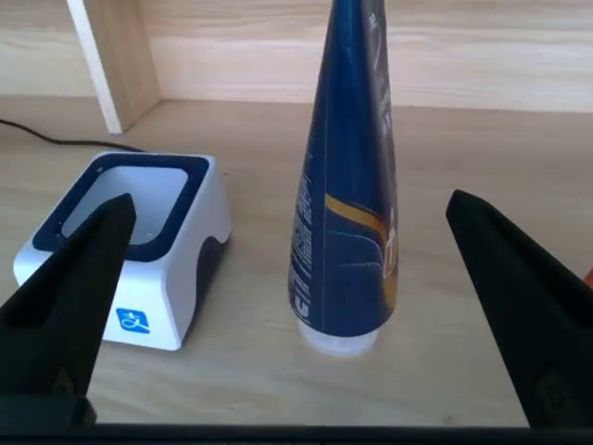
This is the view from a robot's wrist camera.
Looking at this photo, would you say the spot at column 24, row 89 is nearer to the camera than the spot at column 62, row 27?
No
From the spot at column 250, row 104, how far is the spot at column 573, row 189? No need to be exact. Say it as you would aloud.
Thirty-four centimetres
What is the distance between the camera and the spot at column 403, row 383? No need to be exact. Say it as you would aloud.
Twenty-two centimetres
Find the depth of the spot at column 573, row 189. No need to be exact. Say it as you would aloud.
Thirty-four centimetres
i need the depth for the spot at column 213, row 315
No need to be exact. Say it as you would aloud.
Twenty-five centimetres
